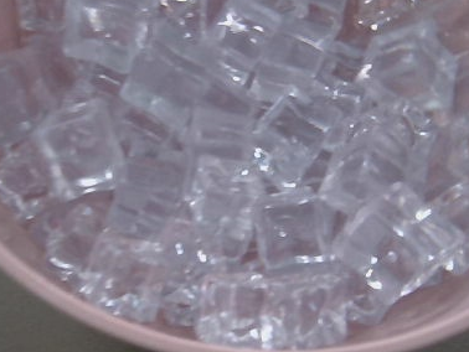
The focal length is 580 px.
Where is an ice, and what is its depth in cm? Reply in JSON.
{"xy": [124, 270], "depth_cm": 17.1}
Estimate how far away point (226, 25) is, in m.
0.197
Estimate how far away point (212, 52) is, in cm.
19.8
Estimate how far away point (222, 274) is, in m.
0.175
